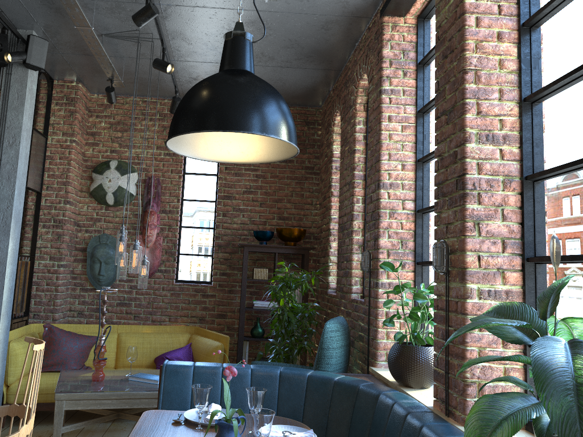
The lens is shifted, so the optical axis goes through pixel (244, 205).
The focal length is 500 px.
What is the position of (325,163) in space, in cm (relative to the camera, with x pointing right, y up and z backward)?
(87, 45, -533)

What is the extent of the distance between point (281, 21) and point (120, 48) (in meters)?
1.55

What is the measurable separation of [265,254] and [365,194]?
1.82 metres

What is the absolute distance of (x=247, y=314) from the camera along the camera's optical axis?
18.1 ft

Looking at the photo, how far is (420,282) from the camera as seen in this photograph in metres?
3.26

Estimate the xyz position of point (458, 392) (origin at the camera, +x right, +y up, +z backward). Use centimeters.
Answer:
(88, -77, -206)

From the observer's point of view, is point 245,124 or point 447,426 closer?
point 245,124

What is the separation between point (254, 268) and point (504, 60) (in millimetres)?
3478

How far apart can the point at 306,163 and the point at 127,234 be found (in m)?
2.16

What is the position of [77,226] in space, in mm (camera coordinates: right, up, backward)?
(-1844, -229, -5569)

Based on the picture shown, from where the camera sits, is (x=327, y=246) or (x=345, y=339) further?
(x=327, y=246)

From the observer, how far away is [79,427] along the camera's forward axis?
11.6 ft

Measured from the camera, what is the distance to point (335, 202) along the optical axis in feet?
16.4

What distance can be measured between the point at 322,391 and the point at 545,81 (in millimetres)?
1900

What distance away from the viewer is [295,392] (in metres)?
2.88

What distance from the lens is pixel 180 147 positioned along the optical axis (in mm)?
2110

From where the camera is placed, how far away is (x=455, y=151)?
2213mm

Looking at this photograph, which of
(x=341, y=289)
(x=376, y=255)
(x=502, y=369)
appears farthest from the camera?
(x=341, y=289)

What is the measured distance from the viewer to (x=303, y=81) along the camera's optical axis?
16.7 feet

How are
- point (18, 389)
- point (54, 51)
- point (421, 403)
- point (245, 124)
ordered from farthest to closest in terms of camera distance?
point (54, 51), point (18, 389), point (421, 403), point (245, 124)

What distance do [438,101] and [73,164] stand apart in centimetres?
398

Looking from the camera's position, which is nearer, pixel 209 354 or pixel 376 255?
pixel 376 255

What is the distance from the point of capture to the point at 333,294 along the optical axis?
4625 millimetres
